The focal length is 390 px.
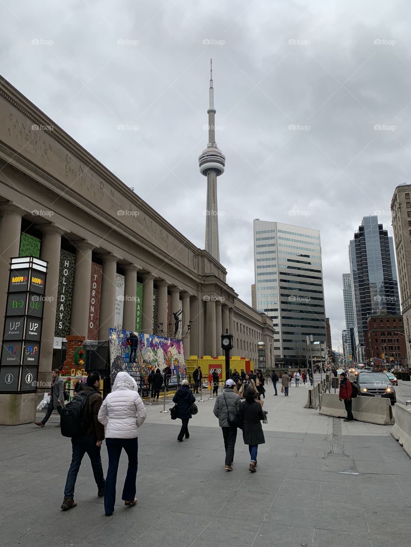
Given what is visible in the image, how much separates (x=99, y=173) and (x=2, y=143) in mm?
11818

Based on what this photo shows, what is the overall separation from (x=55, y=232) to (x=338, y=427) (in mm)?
22560

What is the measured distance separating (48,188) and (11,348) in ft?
51.6

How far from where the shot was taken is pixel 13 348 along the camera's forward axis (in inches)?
542

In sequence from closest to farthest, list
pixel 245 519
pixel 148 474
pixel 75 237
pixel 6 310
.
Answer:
pixel 245 519
pixel 148 474
pixel 6 310
pixel 75 237

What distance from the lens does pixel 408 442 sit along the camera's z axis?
9289 millimetres

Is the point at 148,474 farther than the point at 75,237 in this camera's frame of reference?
No

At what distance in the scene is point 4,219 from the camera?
2355 cm

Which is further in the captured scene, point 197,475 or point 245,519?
point 197,475

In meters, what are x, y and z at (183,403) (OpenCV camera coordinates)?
(-0.64, 3.73, 11.11)

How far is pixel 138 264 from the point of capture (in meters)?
40.1

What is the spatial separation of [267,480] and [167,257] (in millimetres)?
40314

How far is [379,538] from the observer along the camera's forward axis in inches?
181

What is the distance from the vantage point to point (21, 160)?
24.3m

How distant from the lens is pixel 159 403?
21.6 metres

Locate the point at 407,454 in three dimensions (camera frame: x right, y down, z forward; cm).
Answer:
(468, 420, 898)

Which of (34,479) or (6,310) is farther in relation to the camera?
(6,310)

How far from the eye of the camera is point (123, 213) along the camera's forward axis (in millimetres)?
37750

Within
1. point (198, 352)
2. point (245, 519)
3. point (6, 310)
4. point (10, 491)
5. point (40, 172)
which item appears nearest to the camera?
point (245, 519)

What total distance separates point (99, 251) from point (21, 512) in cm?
3021

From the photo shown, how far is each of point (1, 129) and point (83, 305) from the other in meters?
13.2

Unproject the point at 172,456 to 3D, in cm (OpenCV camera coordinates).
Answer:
(-77, 425, 900)

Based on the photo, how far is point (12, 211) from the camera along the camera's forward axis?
78.6 ft
